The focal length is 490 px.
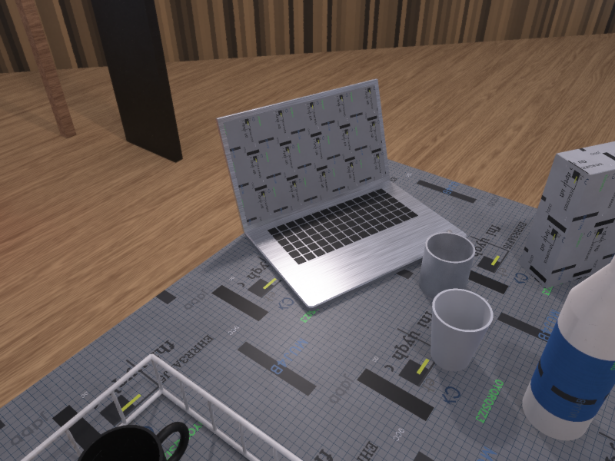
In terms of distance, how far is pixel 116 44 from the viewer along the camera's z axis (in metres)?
2.182

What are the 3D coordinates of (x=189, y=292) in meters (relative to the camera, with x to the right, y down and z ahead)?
(-0.189, 0.099, 0.791)

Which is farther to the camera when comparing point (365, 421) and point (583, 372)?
point (365, 421)

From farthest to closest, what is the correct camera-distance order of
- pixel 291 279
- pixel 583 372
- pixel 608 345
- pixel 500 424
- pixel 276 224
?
pixel 276 224, pixel 291 279, pixel 500 424, pixel 583 372, pixel 608 345

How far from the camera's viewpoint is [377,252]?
2.782 feet

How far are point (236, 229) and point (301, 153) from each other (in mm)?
1074

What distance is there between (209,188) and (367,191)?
1.312 m

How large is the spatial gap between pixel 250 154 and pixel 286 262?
7.91 inches

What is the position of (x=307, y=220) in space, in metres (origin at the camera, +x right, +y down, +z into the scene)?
(-0.001, -0.018, 0.920)

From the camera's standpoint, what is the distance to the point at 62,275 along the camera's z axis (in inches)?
68.51

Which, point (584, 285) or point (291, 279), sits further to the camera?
point (291, 279)

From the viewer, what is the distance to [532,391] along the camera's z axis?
59.4 cm

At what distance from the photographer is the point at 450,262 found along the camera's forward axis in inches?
28.46

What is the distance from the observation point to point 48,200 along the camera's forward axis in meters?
2.121

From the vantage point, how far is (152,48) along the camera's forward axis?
204.1cm

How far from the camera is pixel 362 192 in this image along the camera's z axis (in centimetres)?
99.8

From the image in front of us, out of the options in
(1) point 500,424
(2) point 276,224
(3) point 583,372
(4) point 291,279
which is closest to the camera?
(3) point 583,372

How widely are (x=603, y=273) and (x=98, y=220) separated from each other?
189.7 cm

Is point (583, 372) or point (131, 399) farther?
point (131, 399)

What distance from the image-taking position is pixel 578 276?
31.67 inches

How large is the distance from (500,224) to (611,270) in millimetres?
463

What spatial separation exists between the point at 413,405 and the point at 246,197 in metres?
0.451

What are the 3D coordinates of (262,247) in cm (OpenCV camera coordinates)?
(-7.8, 3.0, 86.0)
